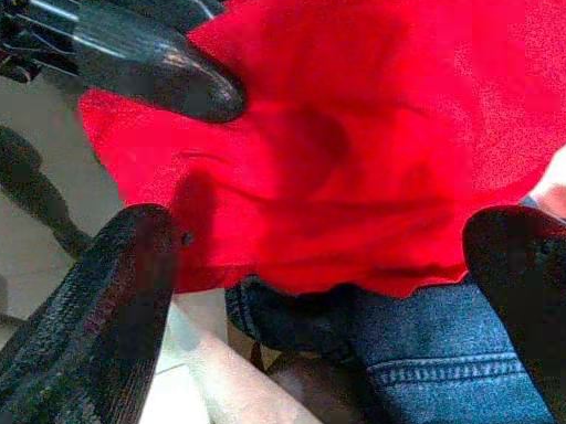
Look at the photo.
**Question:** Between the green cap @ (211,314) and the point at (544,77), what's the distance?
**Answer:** not in view

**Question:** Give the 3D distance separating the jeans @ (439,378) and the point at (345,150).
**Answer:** about 0.104m

